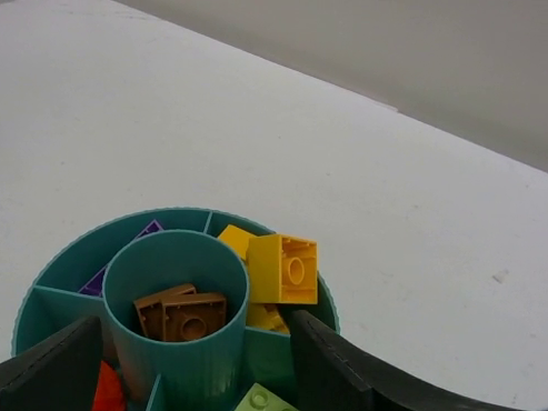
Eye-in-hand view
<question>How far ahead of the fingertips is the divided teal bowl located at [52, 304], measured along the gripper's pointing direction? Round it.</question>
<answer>4 centimetres.</answer>
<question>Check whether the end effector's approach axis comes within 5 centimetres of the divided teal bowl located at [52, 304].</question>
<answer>No.</answer>
